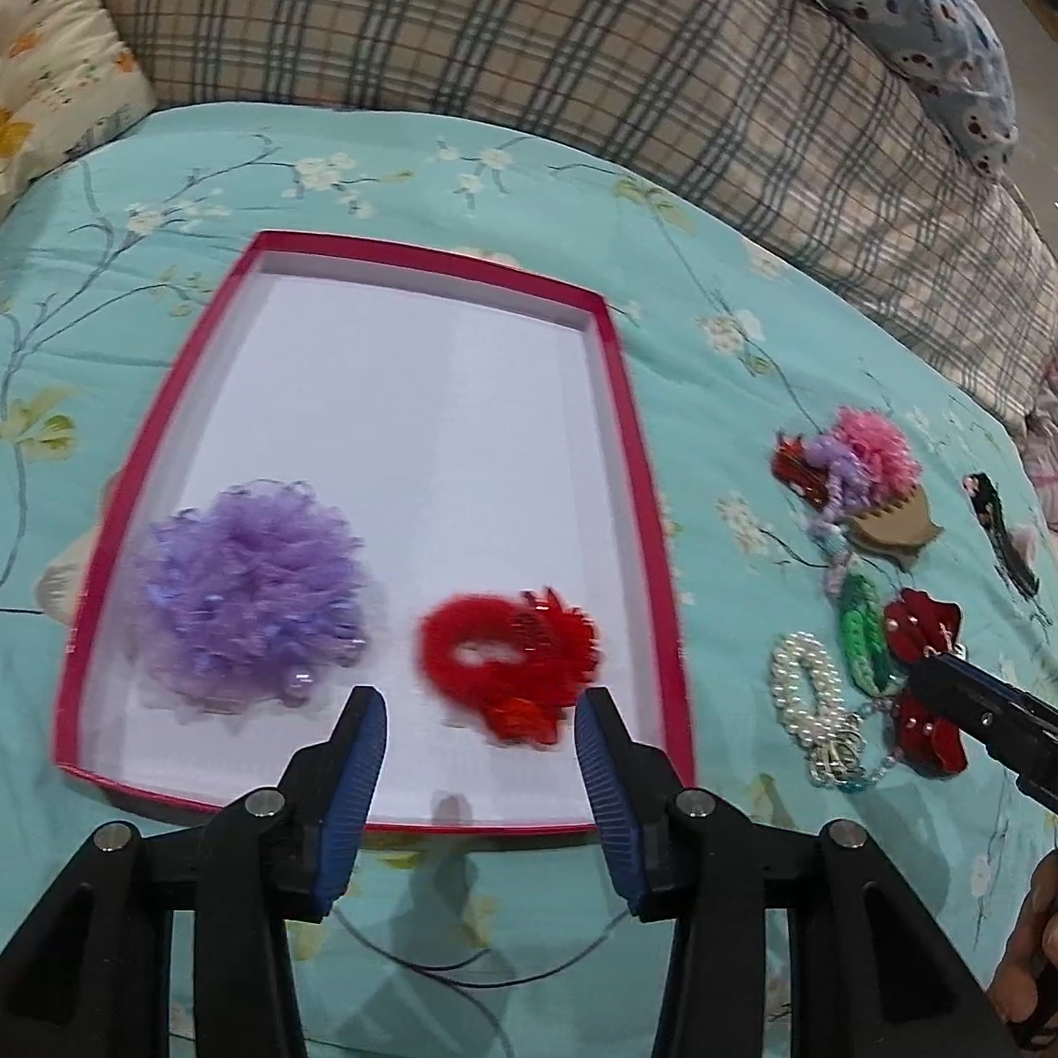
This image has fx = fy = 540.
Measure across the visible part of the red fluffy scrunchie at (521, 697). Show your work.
Real size ≈ 5.3 cm
Edge pixels: (470, 708), (553, 591)
Apparent size = √((553 − 470)² + (708 − 591)²) = 143 px
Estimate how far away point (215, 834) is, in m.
0.07
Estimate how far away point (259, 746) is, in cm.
16.0
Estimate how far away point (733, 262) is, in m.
0.38
